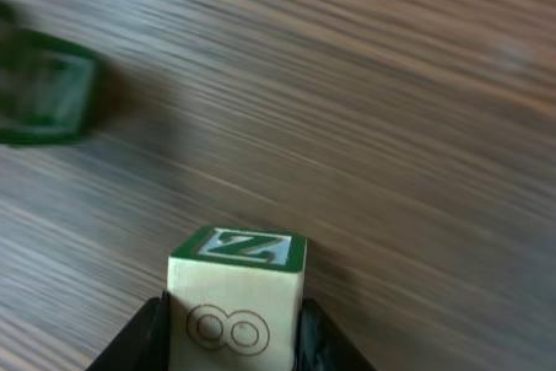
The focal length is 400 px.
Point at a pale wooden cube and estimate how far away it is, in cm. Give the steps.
Location: (236, 267)
Edge pixels: (171, 305), (297, 315)
Span in the image = √((297 - 171)² + (315 - 305)²) = 126 px
Real span ≈ 2.7 cm
Distance from the camera = focal length · real span / span in the image = 400 · 2.7 / 126 = 8.6 cm
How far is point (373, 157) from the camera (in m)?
0.106
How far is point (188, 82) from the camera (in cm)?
11.4
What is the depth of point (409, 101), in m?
0.102
